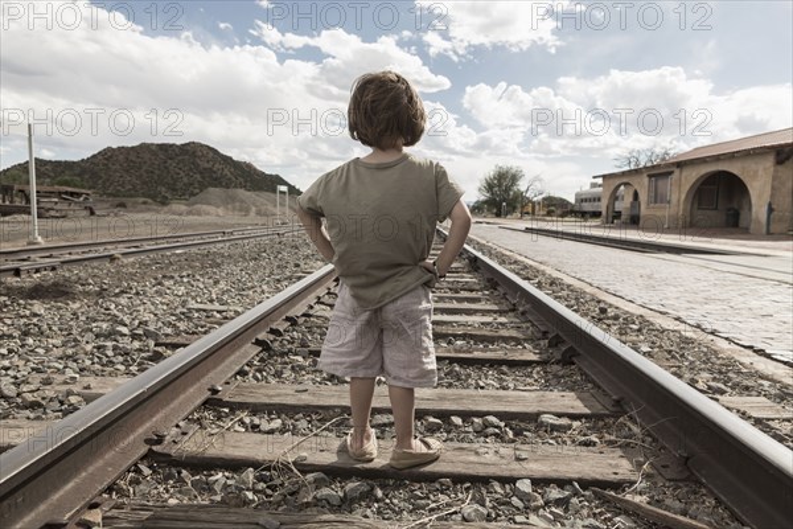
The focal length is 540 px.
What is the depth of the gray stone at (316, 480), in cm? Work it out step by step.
Edge pixels: (305, 482), (328, 477)
Actual size ≈ 7.6 cm
Size in the image = sqrt((328 - 305)^2 + (482 - 477)^2) = 24 px
Depth = focal length * actual size / size in the image = 540 * 7.6 / 24 = 171.0 cm
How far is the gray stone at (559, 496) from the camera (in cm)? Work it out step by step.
Edge pixels: (543, 496), (572, 495)
Actual size ≈ 8.8 cm
Size in the image = sqrt((572 - 543)^2 + (496 - 495)^2) = 29 px
Depth = focal length * actual size / size in the image = 540 * 8.8 / 29 = 163.9 cm
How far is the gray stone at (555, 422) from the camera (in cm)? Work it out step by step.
Edge pixels: (537, 419), (572, 426)
Actual size ≈ 14.5 cm
Size in the image = sqrt((572 - 537)^2 + (426 - 419)^2) = 36 px
Depth = focal length * actual size / size in the image = 540 * 14.5 / 36 = 217.5 cm
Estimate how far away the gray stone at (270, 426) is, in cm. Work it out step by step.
Edge pixels: (259, 428), (282, 424)
Actual size ≈ 9.3 cm
Size in the image = sqrt((282 - 259)^2 + (428 - 424)^2) = 23 px
Depth = focal length * actual size / size in the image = 540 * 9.3 / 23 = 218.3 cm
